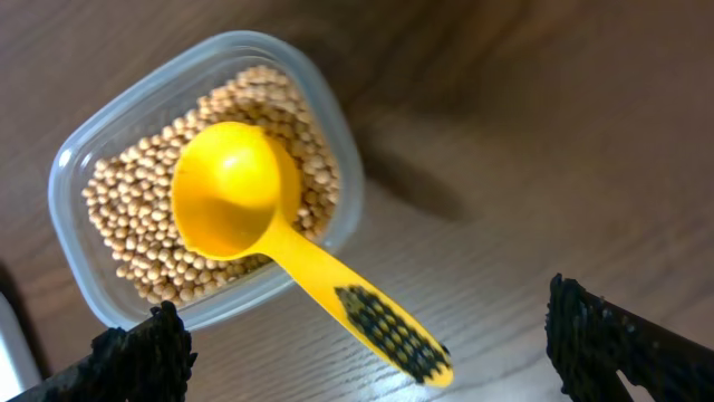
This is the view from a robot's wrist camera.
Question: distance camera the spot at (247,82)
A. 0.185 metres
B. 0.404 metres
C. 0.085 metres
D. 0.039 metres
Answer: A

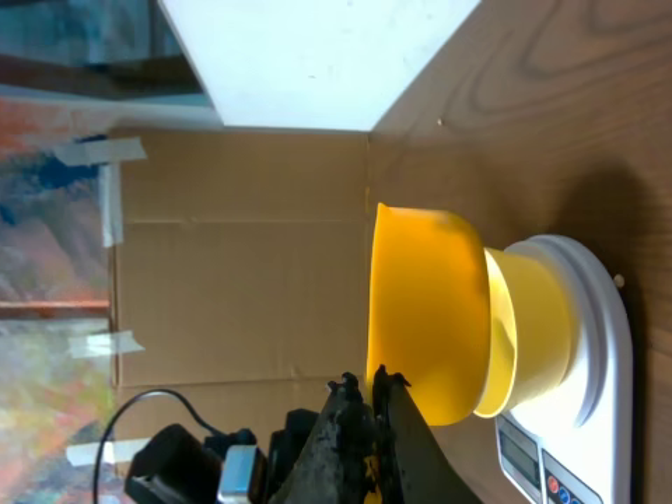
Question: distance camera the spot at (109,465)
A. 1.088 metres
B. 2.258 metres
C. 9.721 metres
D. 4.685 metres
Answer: A

